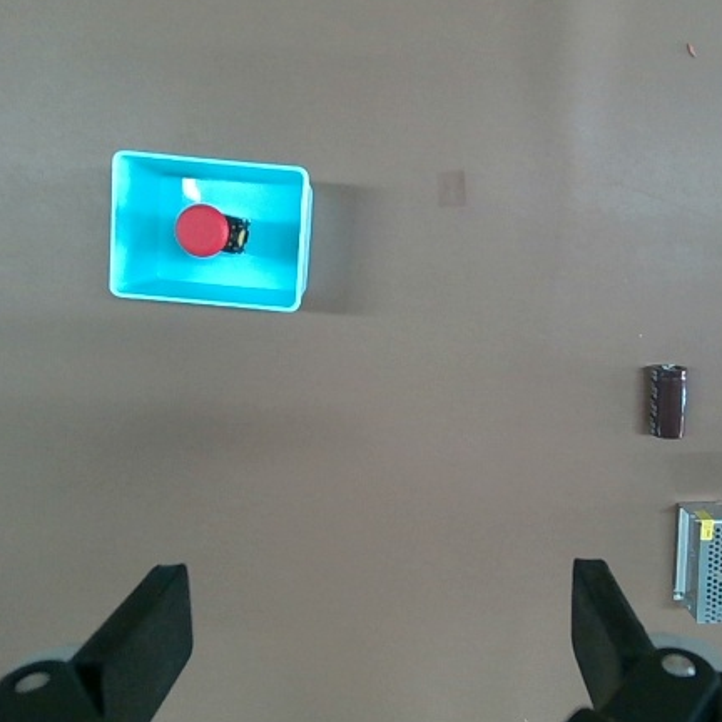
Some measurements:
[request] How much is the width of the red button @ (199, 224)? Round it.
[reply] Something like 4 centimetres.
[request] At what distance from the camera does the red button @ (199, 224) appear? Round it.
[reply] Depth: 47 centimetres.
